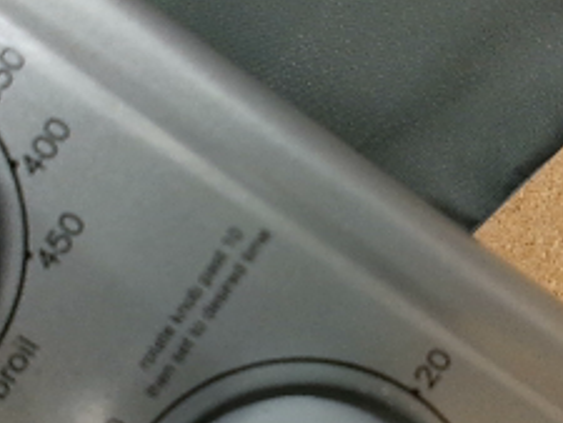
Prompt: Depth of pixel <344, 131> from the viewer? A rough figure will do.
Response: Its depth is about 35 cm.

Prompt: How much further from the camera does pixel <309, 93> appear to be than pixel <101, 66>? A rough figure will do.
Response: I'd say 27 cm.

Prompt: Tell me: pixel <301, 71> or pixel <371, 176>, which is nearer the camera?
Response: Should be pixel <371, 176>.

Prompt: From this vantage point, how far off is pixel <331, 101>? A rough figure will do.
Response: 35 cm or so.

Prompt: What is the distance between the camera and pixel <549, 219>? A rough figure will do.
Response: It's 30 cm away.

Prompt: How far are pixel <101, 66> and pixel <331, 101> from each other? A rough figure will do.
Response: I get 27 cm.

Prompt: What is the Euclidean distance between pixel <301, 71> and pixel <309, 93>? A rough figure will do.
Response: Around 1 cm, point to point.

